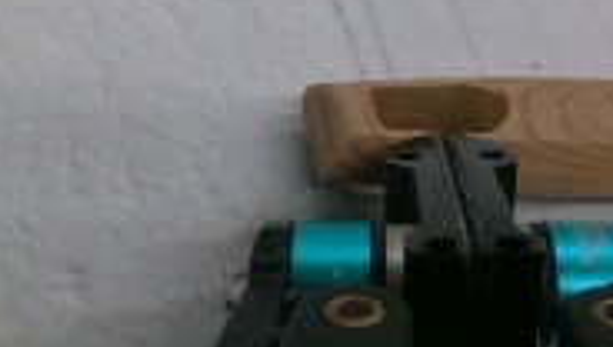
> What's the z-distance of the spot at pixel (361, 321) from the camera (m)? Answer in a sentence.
It's about 0.066 metres away.
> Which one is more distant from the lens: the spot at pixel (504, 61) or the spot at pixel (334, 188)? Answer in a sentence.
The farther one is the spot at pixel (504, 61).
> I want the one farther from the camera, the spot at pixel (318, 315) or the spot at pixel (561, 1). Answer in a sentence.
The farther one is the spot at pixel (561, 1).
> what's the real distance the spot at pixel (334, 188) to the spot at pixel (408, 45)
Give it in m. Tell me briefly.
Close to 0.041 metres.
